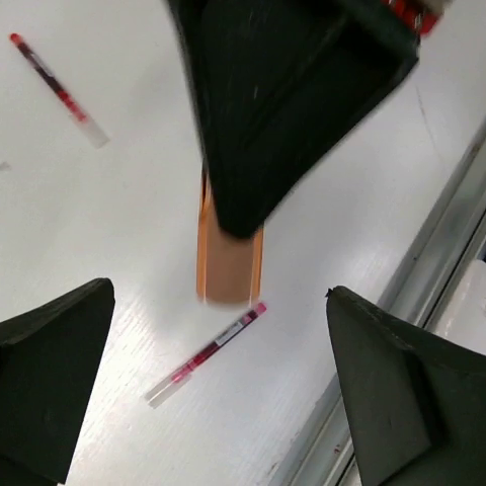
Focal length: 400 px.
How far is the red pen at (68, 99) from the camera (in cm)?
40.3
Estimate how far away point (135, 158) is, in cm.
39.3
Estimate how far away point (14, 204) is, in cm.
37.4
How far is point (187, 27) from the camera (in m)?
0.103
